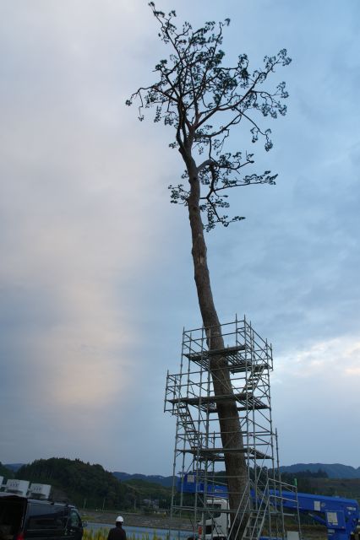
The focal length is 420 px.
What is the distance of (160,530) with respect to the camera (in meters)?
44.2

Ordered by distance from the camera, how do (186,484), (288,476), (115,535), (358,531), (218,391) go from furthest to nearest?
(288,476) > (186,484) > (358,531) > (218,391) > (115,535)

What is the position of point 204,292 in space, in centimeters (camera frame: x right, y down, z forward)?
(84, 75, 1413)

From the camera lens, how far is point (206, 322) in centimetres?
1353

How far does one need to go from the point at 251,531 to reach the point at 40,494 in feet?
24.4

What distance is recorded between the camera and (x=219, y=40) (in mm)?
17484

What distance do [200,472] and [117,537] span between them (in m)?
3.49

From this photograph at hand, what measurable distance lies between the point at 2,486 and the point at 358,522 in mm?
13570

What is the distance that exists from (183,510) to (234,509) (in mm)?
2633

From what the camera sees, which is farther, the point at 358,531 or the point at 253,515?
the point at 358,531

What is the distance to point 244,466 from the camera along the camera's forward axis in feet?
36.9

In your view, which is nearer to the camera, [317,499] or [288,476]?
[317,499]

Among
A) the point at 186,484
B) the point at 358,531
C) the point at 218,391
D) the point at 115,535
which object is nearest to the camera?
the point at 115,535

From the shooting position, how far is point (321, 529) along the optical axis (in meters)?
35.9

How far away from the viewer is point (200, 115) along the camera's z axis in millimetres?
18047

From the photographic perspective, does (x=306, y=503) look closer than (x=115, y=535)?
No

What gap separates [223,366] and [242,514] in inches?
155

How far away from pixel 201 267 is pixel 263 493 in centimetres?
721

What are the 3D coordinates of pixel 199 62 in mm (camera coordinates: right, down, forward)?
(834, -8744, 17656)

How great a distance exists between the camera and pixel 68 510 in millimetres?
12828

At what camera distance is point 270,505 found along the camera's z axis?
1137cm

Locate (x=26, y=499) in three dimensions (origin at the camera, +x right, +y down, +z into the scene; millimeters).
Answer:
(-3971, 5962, 10891)

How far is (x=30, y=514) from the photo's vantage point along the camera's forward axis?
1076cm
